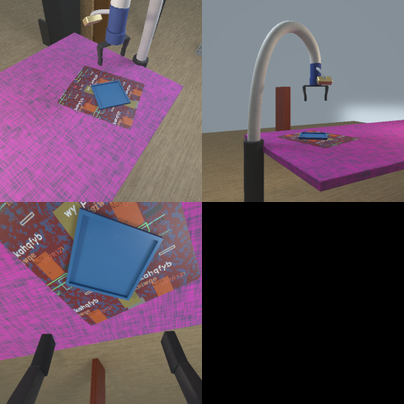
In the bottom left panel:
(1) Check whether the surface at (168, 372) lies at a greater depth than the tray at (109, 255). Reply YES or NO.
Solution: YES.
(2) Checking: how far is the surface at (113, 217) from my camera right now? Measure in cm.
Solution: Roughly 25.2cm.
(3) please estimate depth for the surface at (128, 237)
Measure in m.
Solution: Somewhere near 0.269m.
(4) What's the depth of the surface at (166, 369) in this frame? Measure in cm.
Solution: Somewhere near 206.5cm.
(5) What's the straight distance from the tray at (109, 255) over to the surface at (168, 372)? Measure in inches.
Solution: ~90.4in
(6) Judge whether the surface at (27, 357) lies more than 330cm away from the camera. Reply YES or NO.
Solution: NO.
